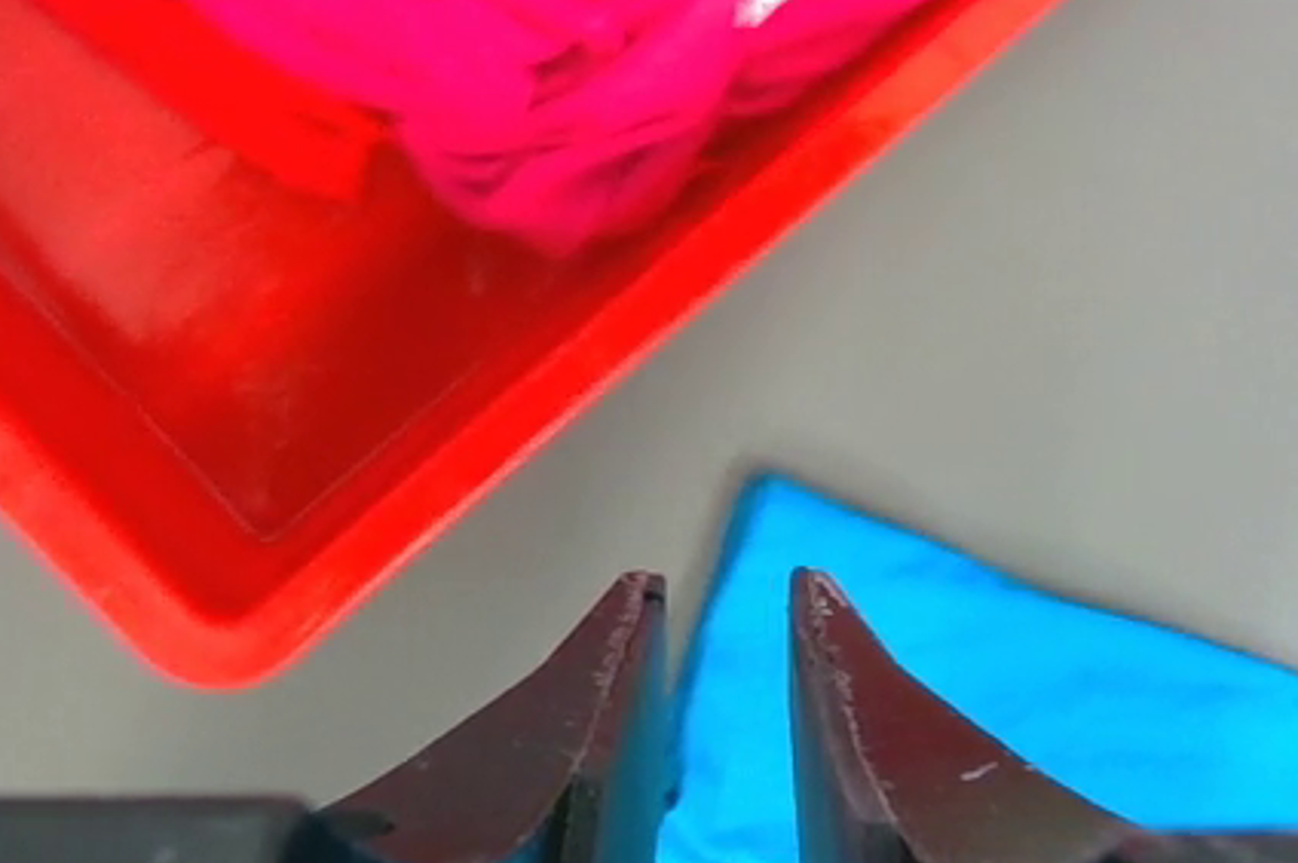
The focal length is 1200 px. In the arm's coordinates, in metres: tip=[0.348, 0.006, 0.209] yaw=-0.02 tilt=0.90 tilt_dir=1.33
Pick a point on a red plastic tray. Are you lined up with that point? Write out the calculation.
Red plastic tray: pixel (179, 582)
Going straight down, the gripper lands at: (543, 515)
Offset right in the picture ≈ -0.084 m
Offset up in the picture ≈ -0.009 m
Picture right, in the arm's axes = (cos(yaw), sin(yaw)) = (cos(-0.02), sin(-0.02)) = (1.000, -0.020)
Picture up, in the arm's axes = (-sin(yaw), cos(yaw)) = (0.020, 1.000)
Move = offset right × picture right + offset up × picture up = -0.084 × (1.000, -0.020) + (-0.009) × (0.020, 1.000) = (-0.084, -0.007) m
Target = tip + move = (0.348, 0.006) + (-0.084, -0.007) = (0.264, -0.001) m
Length of the move = √((-0.084)² + (-0.007)²) = 0.084 m
Lined up (within 0.02 m)? 0.084 ≥ 0.02, so no
